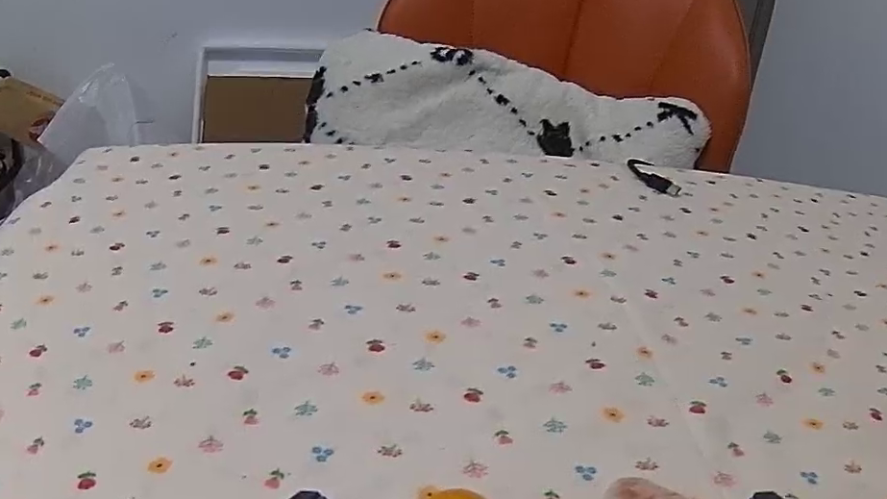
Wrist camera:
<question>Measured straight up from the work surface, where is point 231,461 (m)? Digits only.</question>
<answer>0.000</answer>
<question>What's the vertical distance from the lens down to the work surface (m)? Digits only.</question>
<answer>0.170</answer>
